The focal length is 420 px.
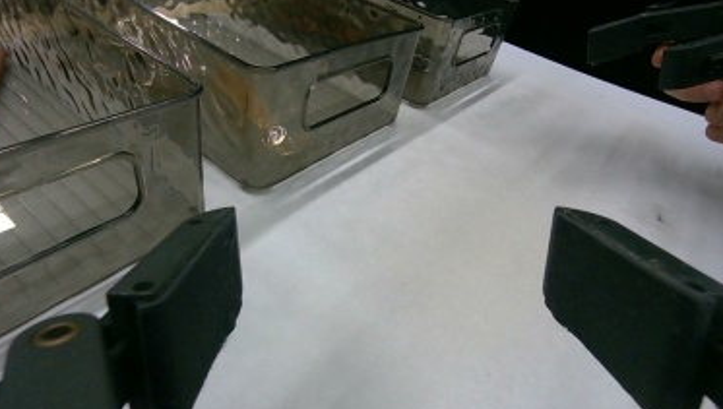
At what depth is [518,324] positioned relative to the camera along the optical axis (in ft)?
0.679

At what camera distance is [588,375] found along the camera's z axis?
0.192 meters

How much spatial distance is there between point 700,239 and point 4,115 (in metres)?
0.462

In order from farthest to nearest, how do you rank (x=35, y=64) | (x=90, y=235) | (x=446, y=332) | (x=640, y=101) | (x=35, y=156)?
(x=640, y=101) > (x=35, y=64) > (x=446, y=332) > (x=90, y=235) > (x=35, y=156)

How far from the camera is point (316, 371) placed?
0.170m

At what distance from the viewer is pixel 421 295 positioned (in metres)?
0.210

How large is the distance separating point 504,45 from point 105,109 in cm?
48.9

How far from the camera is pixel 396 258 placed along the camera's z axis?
226 mm

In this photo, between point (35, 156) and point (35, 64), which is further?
point (35, 64)

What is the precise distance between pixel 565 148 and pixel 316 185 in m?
0.228

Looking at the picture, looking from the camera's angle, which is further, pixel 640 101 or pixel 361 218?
pixel 640 101

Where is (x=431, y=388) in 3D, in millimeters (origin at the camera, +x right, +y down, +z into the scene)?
(29, 76, 174)

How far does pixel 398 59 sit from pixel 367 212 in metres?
0.110

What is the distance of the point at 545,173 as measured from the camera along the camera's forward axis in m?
0.323

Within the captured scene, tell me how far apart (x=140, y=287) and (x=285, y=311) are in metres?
0.127

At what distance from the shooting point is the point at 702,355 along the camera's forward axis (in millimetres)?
64

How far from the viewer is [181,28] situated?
0.213 m

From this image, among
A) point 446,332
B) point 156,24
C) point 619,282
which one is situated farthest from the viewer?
point 156,24

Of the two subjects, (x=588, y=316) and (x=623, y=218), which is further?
(x=623, y=218)

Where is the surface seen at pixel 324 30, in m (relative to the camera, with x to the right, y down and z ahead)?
(-0.031, -0.145, 0.348)

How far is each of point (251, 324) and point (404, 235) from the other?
100 millimetres

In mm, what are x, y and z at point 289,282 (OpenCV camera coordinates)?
(-34, 37, 201)

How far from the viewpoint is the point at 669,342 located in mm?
67
